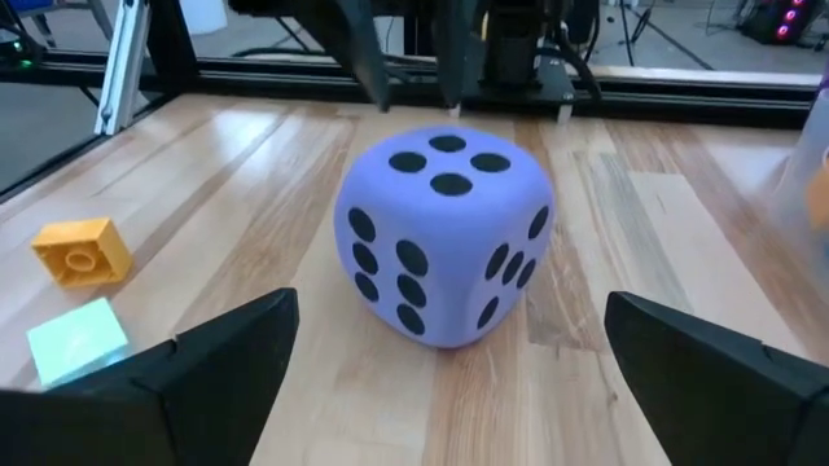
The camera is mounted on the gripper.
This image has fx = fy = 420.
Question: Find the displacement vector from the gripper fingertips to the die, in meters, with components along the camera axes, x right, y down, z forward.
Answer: (0.001, -0.029, 0.046)

